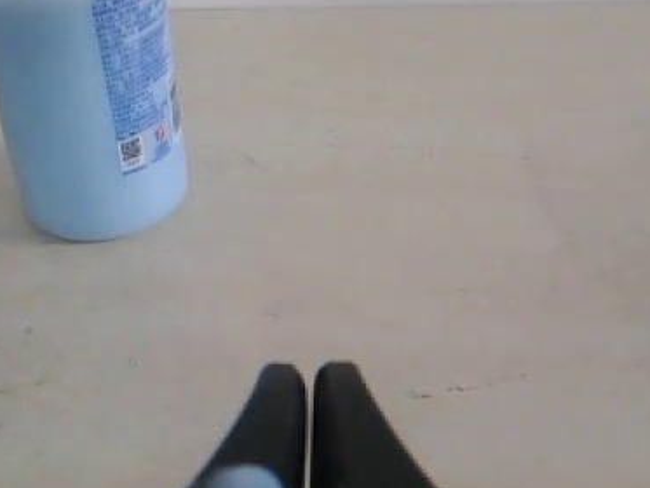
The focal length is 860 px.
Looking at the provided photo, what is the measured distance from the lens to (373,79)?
557mm

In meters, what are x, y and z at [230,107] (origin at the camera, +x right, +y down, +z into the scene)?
(-0.059, -0.086, 0.532)

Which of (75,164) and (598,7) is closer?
(75,164)

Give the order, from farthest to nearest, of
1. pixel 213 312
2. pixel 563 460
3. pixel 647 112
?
pixel 647 112
pixel 213 312
pixel 563 460

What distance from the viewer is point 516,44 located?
59.3 cm

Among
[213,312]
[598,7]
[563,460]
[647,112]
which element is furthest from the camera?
[598,7]

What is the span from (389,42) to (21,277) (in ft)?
1.023

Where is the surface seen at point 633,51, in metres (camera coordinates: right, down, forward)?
(0.209, -0.131, 0.580)

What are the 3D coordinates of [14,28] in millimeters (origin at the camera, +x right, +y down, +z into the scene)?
(-129, -89, 353)

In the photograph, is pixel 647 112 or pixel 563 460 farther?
pixel 647 112

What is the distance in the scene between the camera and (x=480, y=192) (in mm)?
453

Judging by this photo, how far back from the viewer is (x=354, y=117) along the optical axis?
1.697 ft

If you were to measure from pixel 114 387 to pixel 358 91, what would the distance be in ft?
0.885

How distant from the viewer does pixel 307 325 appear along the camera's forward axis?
0.377 meters

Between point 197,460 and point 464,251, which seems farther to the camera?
point 464,251

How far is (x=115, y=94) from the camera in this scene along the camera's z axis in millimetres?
379

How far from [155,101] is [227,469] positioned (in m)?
0.329

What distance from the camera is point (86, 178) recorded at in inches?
15.75

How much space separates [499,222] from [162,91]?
0.178 metres

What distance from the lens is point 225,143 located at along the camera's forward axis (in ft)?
1.631

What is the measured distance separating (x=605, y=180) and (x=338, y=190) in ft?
0.469

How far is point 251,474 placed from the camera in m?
0.087

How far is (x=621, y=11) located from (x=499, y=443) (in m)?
0.424
